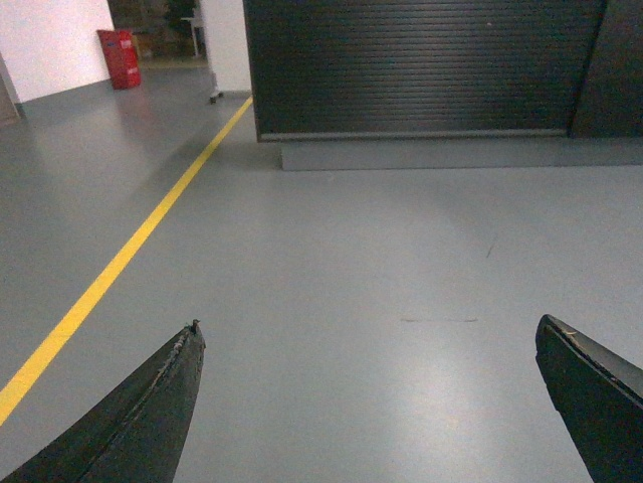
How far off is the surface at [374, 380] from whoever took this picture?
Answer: 78.0 cm
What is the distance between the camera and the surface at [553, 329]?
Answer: 9.2 cm
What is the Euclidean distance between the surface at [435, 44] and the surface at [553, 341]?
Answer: 168.6 cm
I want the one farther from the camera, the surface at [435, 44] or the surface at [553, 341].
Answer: the surface at [435, 44]
